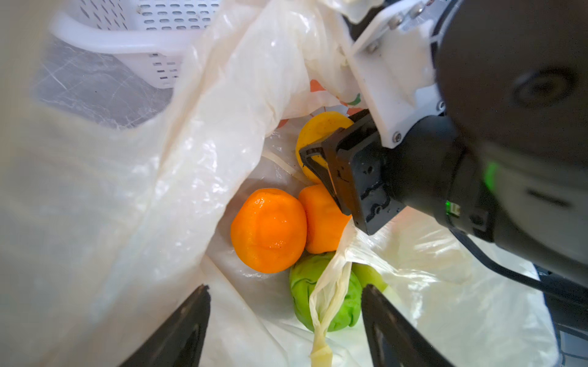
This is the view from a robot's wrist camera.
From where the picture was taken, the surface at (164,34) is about 129 mm away.
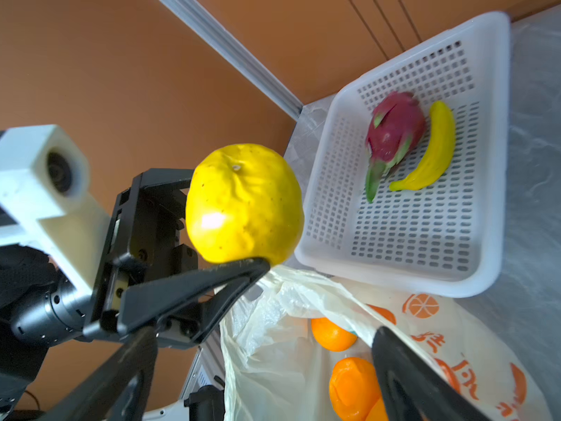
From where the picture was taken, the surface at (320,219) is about 430 mm away.
